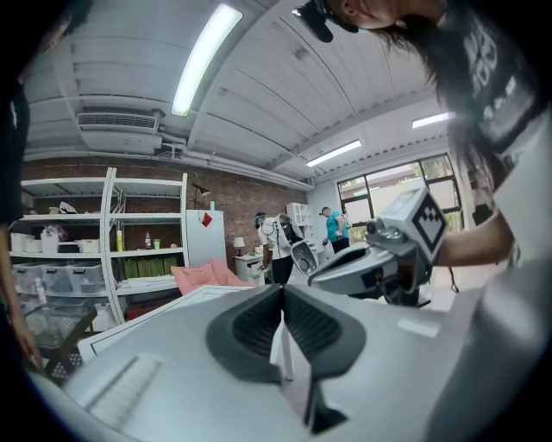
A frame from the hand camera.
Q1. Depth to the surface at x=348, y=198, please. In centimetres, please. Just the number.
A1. 396.1

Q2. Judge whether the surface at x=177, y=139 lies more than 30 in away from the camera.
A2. yes

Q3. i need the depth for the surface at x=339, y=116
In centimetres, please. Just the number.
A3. 178.3

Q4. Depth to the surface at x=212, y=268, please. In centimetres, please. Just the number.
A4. 146.2

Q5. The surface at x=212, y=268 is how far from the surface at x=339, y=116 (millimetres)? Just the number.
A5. 3066

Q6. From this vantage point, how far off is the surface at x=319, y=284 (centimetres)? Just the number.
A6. 13.0

